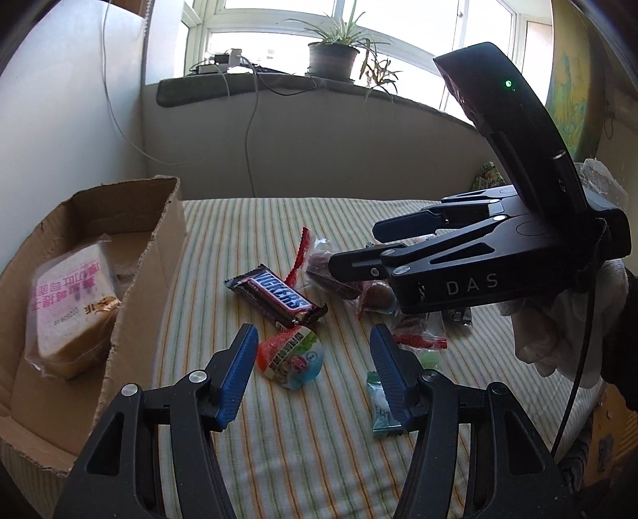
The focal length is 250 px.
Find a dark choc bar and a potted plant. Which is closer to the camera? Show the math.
Dark choc bar: pixel (280, 303), depth ≈ 16.4 cm
Potted plant: pixel (333, 54), depth ≈ 46.7 cm
Compare the depths: 16.4 < 46.7
Answer: dark choc bar
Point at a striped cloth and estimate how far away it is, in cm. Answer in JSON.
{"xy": [302, 453], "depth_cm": 10.3}
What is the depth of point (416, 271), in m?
0.09
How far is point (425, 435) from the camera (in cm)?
4.8
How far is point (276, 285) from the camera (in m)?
0.18
